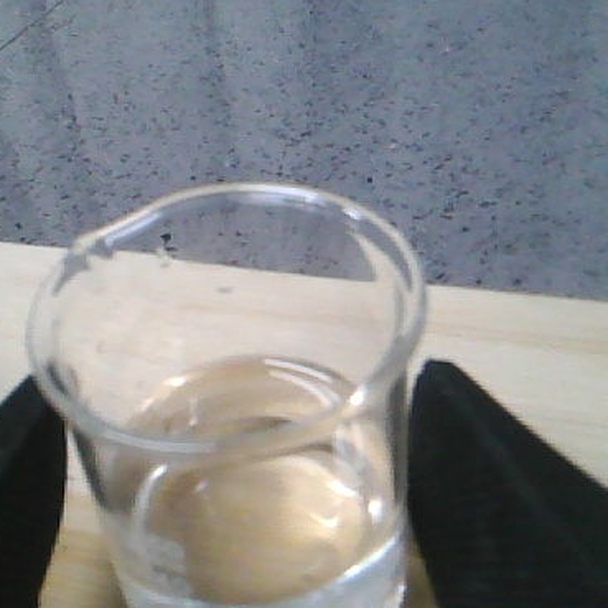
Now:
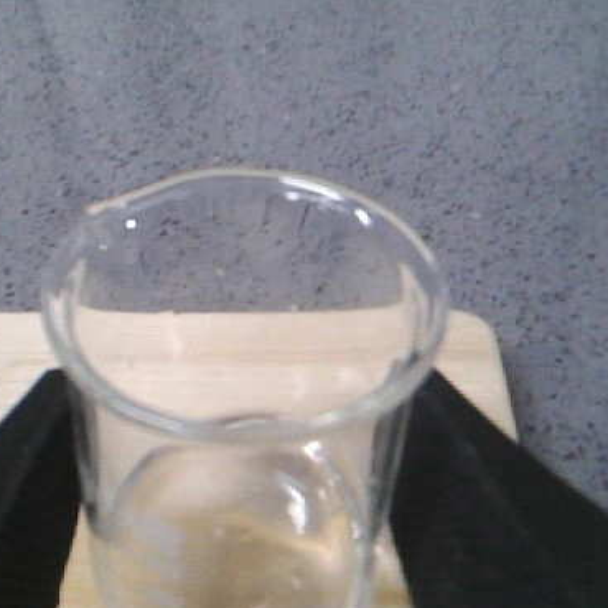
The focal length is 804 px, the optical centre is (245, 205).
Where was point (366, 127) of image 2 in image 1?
[563, 127]
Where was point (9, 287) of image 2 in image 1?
hidden
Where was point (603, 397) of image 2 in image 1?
out of view
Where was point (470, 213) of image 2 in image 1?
out of view
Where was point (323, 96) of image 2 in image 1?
[514, 95]
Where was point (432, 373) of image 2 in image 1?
on the gripper
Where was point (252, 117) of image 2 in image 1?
[434, 110]
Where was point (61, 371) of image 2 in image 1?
on the gripper
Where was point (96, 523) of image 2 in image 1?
moved
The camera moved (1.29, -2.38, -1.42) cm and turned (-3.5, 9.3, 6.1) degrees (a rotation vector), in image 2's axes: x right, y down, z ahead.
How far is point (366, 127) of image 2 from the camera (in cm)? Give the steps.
Same point in image 1: (563, 127)
Lens distortion: small
Without the rotation = (563, 127) rotated by (3.5, -9.3, -6.1) degrees = (410, 57)
Shift in y = 57 - 127 = -70 px
Pixels from centre = 57 - 205 = -148 px
Depth = (focal length * move down - pixels from centre * move ahead) / shift = (804 * (-2.38) - (-148) * (-1.42)) / (-70) = (-1913.52 - 210.16) / (-70) = -2123.68 / (-70) = 30.3 cm
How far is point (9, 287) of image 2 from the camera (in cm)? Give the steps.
Same point in image 1: hidden, so can't triangulate
Depth ~ 24.8 cm
